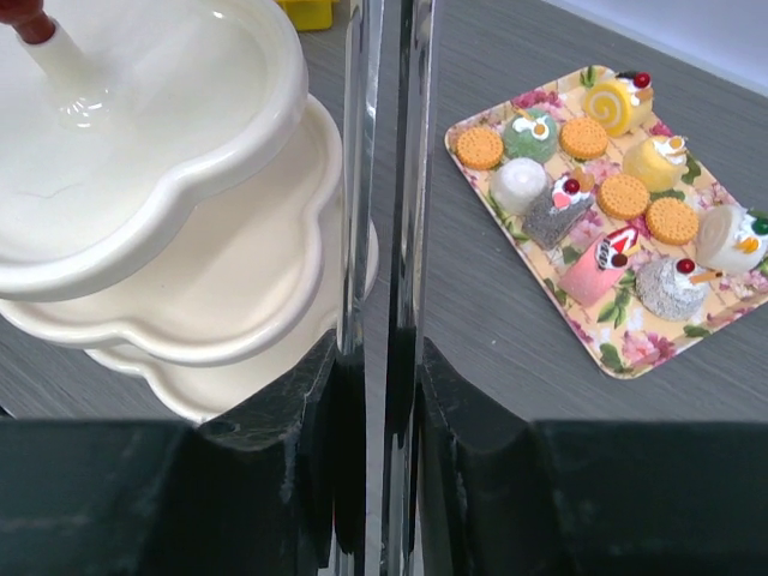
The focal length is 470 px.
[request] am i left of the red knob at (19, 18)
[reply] No
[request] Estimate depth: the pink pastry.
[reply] 38.5cm
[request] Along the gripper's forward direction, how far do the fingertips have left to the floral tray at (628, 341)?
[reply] 14.5cm
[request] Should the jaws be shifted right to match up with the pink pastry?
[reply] Yes
